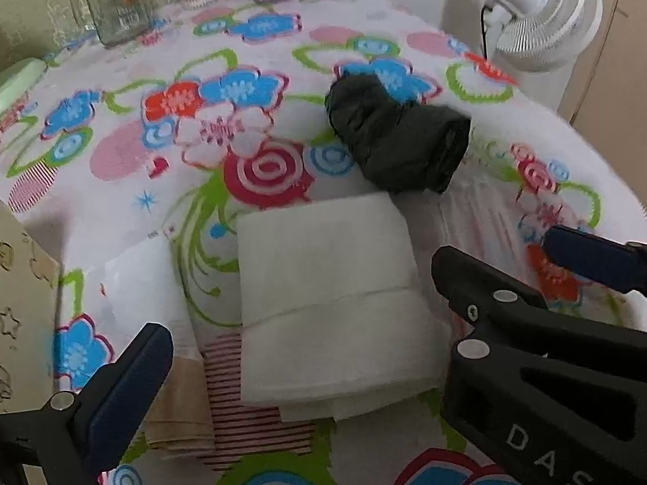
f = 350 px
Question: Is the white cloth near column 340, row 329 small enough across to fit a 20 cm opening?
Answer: yes

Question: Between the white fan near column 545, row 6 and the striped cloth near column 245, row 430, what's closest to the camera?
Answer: That would be the striped cloth.

